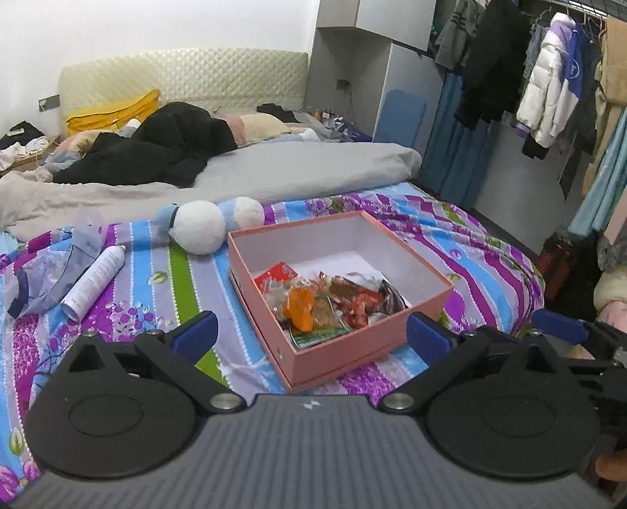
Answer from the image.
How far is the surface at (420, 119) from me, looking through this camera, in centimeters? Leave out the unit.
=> 175
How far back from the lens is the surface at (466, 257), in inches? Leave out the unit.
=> 31
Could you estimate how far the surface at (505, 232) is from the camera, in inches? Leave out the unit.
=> 85
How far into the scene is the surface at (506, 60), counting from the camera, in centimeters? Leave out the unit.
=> 107
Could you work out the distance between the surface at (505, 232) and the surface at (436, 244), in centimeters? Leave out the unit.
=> 186
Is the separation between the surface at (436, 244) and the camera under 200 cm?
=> yes
